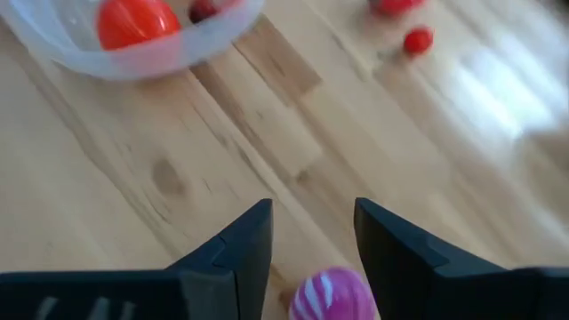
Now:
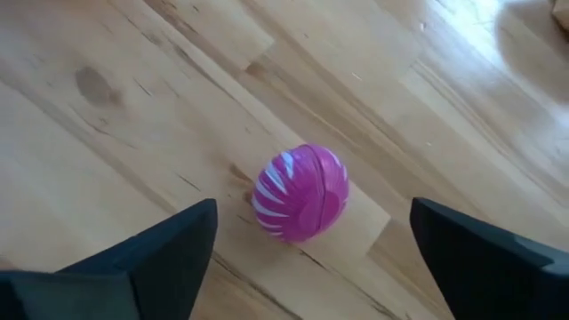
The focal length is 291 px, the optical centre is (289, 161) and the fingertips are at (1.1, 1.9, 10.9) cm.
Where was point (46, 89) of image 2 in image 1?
[128, 175]
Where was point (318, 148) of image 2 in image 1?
[351, 275]
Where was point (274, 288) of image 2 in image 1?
out of view
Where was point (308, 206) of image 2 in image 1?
out of view
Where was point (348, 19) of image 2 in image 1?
[390, 137]
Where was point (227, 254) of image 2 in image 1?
out of view
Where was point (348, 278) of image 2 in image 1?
out of view
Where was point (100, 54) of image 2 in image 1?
[175, 149]
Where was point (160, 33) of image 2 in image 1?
[228, 135]
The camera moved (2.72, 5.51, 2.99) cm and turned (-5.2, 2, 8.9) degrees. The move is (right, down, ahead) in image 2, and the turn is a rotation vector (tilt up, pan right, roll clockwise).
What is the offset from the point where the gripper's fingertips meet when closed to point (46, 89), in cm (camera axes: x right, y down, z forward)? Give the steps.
Match in image 1: (128, 175)
Lens distortion: small
With the camera's turn undone = (128, 175) rotated by (5.2, -2, -8.9) degrees = (117, 175)
Shift in y = 175 - 89 = 86 px
Pixels from centre = 175 - 161 = 14 px
Depth = (focal length * move down - pixels from centre * move ahead) / shift = (291 * 5.51 - 14 * 2.99) / 86 = (1603.41 - 41.86) / 86 = 1561.55 / 86 = 18.2 cm
Right of the camera ~ -15.5 cm
Down from the camera ~ -4.6 cm
From the fingertips = (right, down, depth) - fingertips = (-15.5, -4.6, 18.2) - (1.1, 1.9, 10.9) = (-16.6, -6.5, 7.3) cm
If I closed now, would that point be between the fingertips? no
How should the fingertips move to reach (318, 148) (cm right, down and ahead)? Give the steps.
Match in image 1: (351, 275)
Lens distortion: small
With the camera's turn undone = (351, 275) rotated by (5.2, -2, -8.9) degrees = (353, 235)
Shift in y = 235 - 148 = 87 px
Pixels from centre = 235 - 161 = 74 px
Depth = (focal length * move down - pixels from centre * move ahead) / shift = (291 * 5.51 - 74 * 2.99) / 87 = (1603.41 - 221.26) / 87 = 1382.15 / 87 = 15.9 cm
Right of the camera = (x - centre x) * depth / focal length = (318 - 289) * 15.9 / 291 = 1.6 cm
Down from the camera = (y - centre y) * depth / focal length = (148 - 161) * 15.9 / 291 = -0.7 cm
From the fingertips = (right, down, depth) - fingertips = (1.6, -0.7, 15.9) - (1.1, 1.9, 10.9) = (0.5, -2.6, 5.0) cm
If I closed now, would that point be between the fingertips? no
